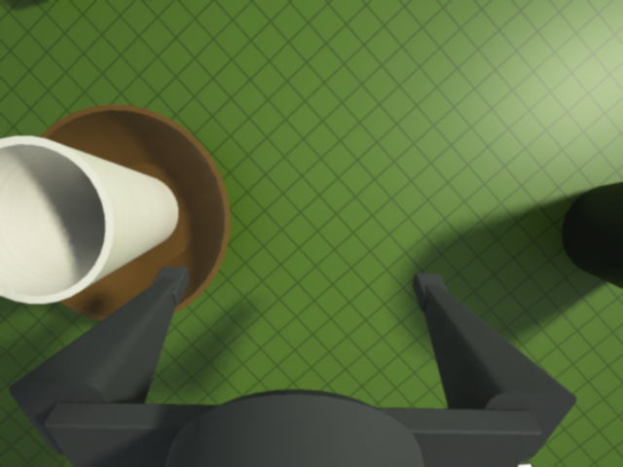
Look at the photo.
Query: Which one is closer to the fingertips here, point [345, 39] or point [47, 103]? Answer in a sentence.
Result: That's point [345, 39].
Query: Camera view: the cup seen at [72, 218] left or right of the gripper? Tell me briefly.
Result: Left!
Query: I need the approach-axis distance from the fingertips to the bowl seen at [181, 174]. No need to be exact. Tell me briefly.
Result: 10 cm more.
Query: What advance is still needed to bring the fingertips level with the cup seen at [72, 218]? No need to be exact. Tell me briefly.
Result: Around 6 cm forward.
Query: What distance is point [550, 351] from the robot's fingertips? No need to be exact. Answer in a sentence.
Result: It's 20 cm.
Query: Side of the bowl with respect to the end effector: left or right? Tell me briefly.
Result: left
